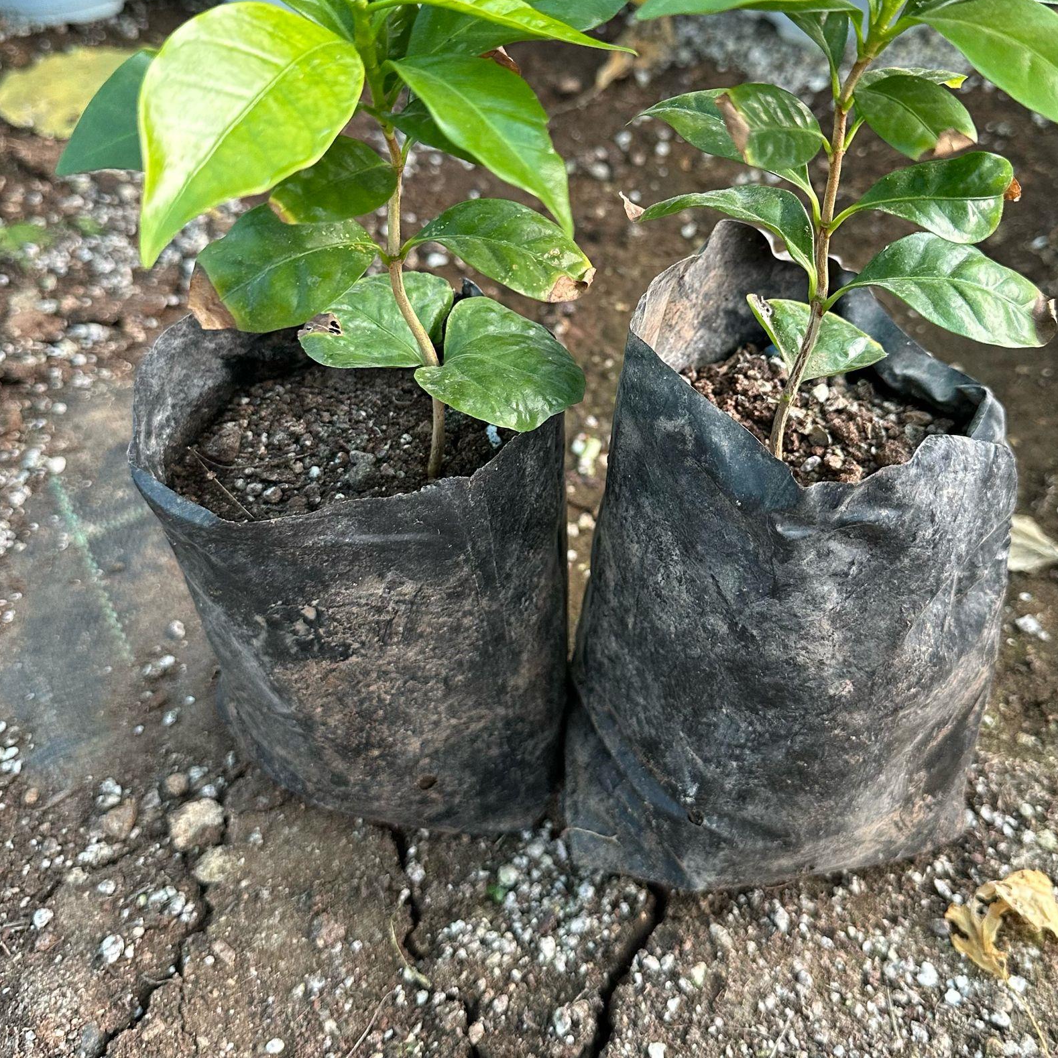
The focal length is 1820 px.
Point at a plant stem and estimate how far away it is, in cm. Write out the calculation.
Pixel: (820, 253)
Edges: (779, 455), (861, 47)
Size in the image = sqrt((861 - 779)**2 + (455 - 47)**2) = 416 px
True size ~ 12.0 cm
Distance from the camera = focal length * true size / size in the image = 1820 * 12.0 / 416 = 52.5 cm
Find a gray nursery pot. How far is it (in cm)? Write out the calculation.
Pixel: (779, 612)
Edges: (762, 881), (795, 271)
Size in the image = sqrt((795 - 762)**2 + (881 - 271)**2) = 611 px
True size ~ 19.1 cm
Distance from the camera = focal length * true size / size in the image = 1820 * 19.1 / 611 = 56.9 cm
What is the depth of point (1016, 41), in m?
0.45
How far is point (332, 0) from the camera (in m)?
0.48
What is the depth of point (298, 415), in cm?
59.8
